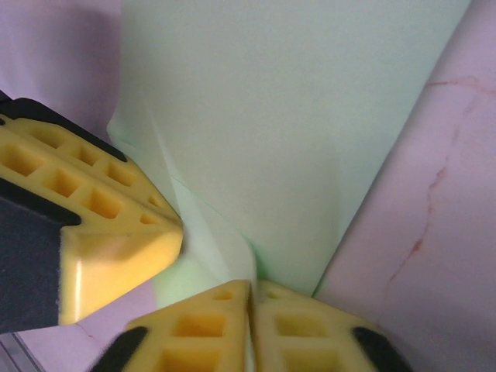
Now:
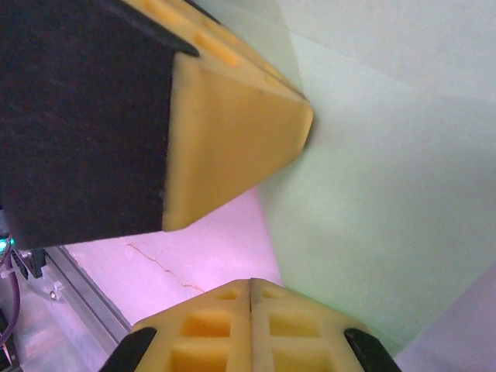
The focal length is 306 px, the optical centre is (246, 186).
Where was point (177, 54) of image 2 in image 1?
[61, 229]
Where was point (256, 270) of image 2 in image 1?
hidden
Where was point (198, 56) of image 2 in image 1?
[79, 223]
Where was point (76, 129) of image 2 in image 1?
out of view
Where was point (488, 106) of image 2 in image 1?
[272, 248]
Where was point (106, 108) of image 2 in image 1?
[16, 259]
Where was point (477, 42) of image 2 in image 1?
[263, 210]
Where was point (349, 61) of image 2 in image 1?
[203, 203]
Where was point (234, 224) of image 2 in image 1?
[140, 301]
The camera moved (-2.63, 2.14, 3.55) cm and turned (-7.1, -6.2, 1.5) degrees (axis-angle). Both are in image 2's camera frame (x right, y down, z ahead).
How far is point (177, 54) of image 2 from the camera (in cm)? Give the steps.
Match in image 1: (61, 229)
Lens distortion: small
Without the rotation = (61, 229) rotated by (7.1, 6.2, -1.5) degrees = (106, 194)
Disparity in y = 194 − 54 = 140 px
Pixels from centre = 194 − 186 = 8 px
Depth = (focal length × move down − pixels from centre × move ahead) ÷ disparity = (306 × 2.14 − 8 × 3.55) ÷ 140 = (654.84 − 28.4) ÷ 140 = 626.44 ÷ 140 = 4.5 cm
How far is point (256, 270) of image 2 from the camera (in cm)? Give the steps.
Match in image 1: hidden, so can't triangulate
Estimated depth ≈ 10.6 cm
